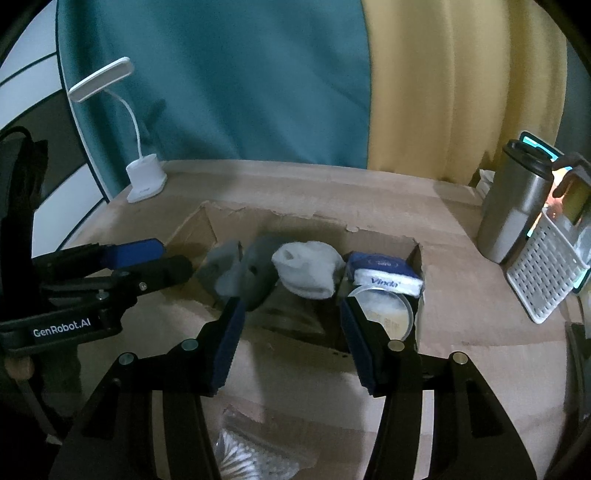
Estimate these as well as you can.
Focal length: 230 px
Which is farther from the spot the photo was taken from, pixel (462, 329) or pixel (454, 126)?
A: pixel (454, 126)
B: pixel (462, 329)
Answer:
A: pixel (454, 126)
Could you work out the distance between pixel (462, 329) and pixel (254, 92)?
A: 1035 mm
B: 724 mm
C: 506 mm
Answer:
C: 506 mm
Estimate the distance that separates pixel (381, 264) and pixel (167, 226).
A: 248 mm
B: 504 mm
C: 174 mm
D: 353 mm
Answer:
D: 353 mm
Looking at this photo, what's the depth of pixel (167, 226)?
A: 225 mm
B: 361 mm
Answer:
B: 361 mm
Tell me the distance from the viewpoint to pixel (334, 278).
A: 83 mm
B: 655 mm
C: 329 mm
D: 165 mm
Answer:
D: 165 mm
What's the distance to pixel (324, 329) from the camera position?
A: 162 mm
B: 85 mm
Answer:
A: 162 mm
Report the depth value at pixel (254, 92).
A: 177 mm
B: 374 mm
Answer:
B: 374 mm
